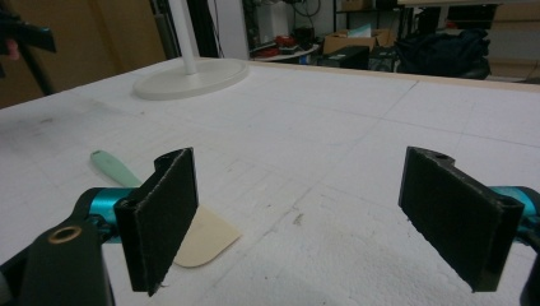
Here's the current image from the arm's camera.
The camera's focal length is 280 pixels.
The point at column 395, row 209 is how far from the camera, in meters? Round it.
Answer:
I'd estimate 0.17 m.
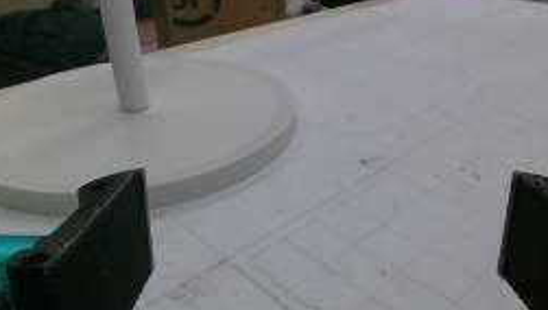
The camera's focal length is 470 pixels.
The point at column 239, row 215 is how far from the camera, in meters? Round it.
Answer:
I'd estimate 0.22 m.
